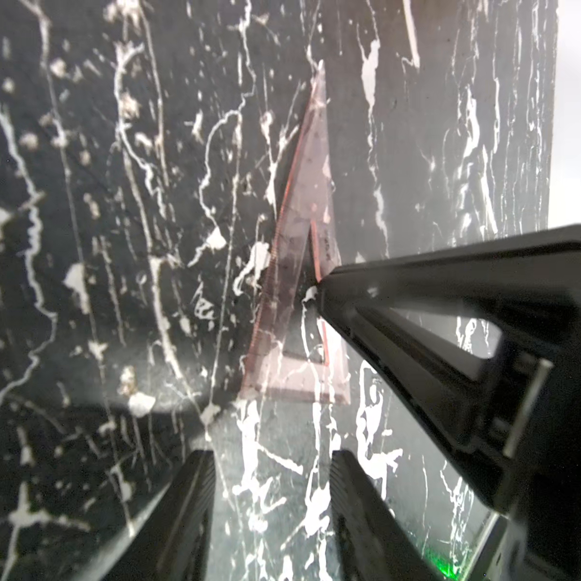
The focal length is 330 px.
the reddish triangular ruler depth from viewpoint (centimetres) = 12
